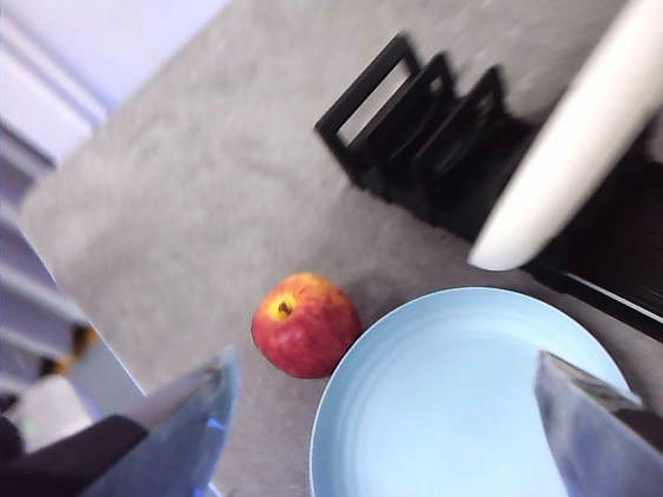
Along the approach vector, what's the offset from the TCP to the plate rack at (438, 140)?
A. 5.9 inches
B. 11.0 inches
B
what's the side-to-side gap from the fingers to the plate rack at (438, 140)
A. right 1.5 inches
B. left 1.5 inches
A
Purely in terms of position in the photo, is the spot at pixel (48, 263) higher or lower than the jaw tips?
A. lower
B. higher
B
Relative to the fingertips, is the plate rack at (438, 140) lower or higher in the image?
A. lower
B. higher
B
